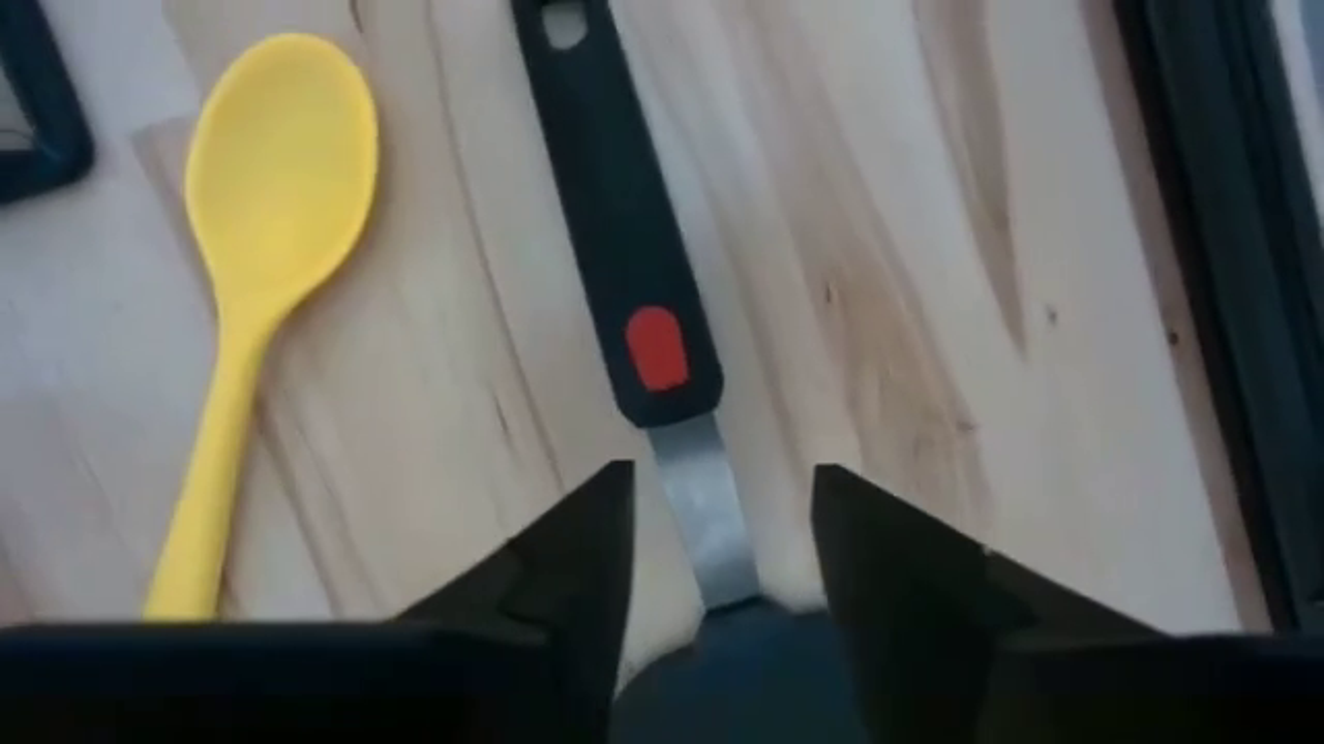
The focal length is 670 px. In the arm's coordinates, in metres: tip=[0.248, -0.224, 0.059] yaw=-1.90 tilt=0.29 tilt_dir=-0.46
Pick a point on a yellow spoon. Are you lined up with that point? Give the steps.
Yellow spoon: pixel (282, 156)
Spot straight below the gripper: (692, 425)
Error right in the image ≈ -0.100 m
Error up in the image ≈ 0.067 m
Image right, in the arm's axes = (cos(yaw), sin(yaw)) = (cos(-1.90), sin(-1.90)) = (-0.323, -0.946)
Image up, in the arm's axes = (-sin(yaw), cos(yaw)) = (0.946, -0.323)
Move = error right × image right + error up × image up = -0.100 × (-0.323, -0.946) + 0.067 × (0.946, -0.323) = (0.096, 0.073) m
Target = tip + move = (0.248, -0.224) + (0.096, 0.073) = (0.344, -0.151) m
Length of the move = √(0.096² + 0.073²) = 0.121 m
Lined up (within 0.02 m)? 0.121 ≥ 0.02, so no
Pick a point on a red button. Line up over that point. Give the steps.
Red button: pixel (654, 339)
Spot straight below the gripper: (692, 425)
Error right in the image ≈ -0.011 m
Error up in the image ≈ 0.024 m
Image right, in the arm's axes = (cos(yaw), sin(yaw)) = (cos(-1.90), sin(-1.90)) = (-0.323, -0.946)
Image up, in the arm's axes = (-sin(yaw), cos(yaw)) = (0.946, -0.323)
Move = error right × image right + error up × image up = -0.011 × (-0.323, -0.946) + 0.024 × (0.946, -0.323) = (0.026, 0.003) m
Target = tip + move = (0.248, -0.224) + (0.026, 0.003) = (0.274, -0.221) m
Length of the move = √(0.026² + 0.003²) = 0.026 m
Already lined up (within 0.02 m)? 0.026 ≥ 0.02, so no
